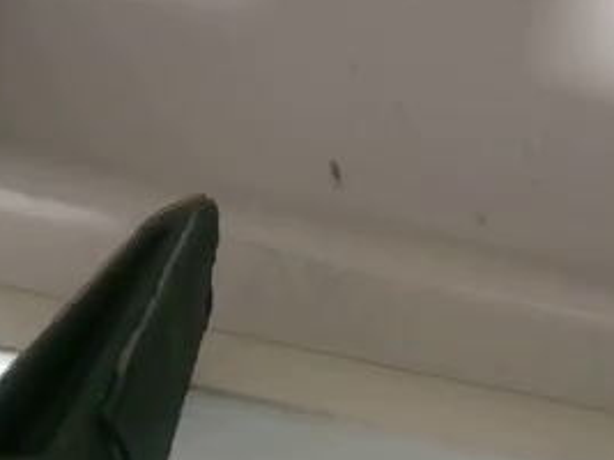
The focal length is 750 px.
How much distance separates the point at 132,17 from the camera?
0.305 m

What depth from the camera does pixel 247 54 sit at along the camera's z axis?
30.1cm

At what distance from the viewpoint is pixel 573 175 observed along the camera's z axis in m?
0.286

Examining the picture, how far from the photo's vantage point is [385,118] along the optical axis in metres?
0.296

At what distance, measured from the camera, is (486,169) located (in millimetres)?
291

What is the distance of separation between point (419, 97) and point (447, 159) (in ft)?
0.086

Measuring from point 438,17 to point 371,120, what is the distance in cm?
4.7

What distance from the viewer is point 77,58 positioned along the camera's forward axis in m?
0.310

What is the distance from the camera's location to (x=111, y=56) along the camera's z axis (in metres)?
0.308

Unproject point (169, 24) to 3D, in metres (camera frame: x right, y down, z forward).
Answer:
(-0.050, -0.078, 0.303)

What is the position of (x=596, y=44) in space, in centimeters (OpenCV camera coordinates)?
(11.2, -7.2, 28.0)

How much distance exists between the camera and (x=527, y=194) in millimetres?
288

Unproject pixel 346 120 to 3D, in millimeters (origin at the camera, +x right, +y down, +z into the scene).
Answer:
(16, -43, 298)

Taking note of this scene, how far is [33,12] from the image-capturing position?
309 mm
